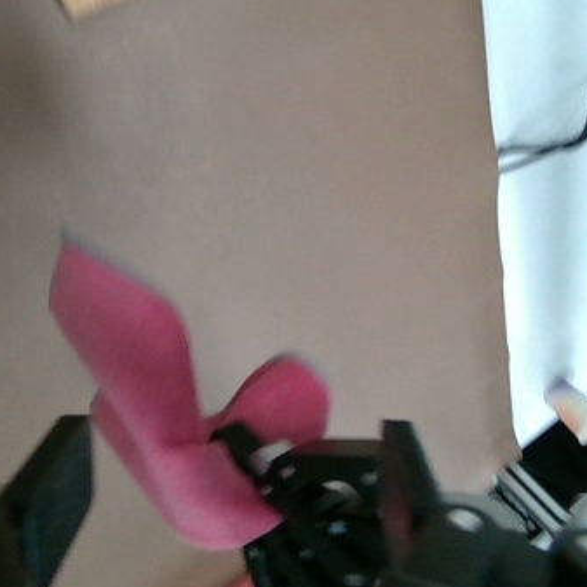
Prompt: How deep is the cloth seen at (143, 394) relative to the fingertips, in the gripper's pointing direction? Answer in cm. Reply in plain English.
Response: Looking down the gripper's axis, the fingertips are behind the cloth seen at (143, 394) by 5.9 cm.

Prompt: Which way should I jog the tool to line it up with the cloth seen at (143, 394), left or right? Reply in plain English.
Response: The cloth seen at (143, 394) lies to the gripper's left.

